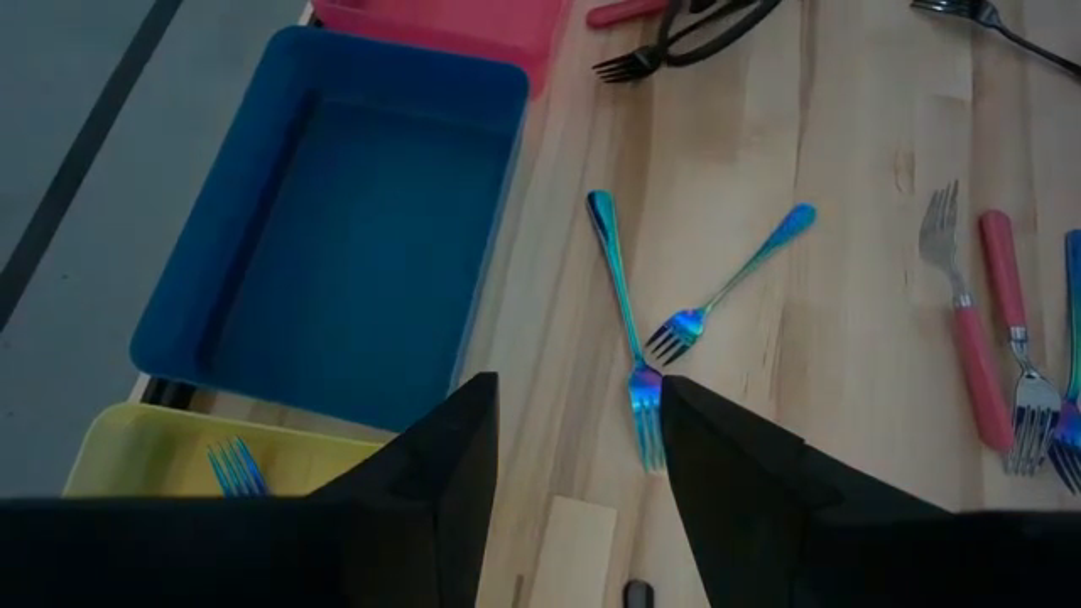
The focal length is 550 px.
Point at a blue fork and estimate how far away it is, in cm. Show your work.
Location: (239, 465)
Edge pixels: (216, 481), (255, 464)
Size in the image = sqrt((255 - 216)^2 + (481 - 464)^2) = 43 px
Real size ≈ 2.5 cm
Depth = focal length * real size / size in the image = 550 * 2.5 / 43 = 32.0 cm
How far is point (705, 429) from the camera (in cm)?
8.5
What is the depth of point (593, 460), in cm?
35.6
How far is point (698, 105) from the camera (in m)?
0.441
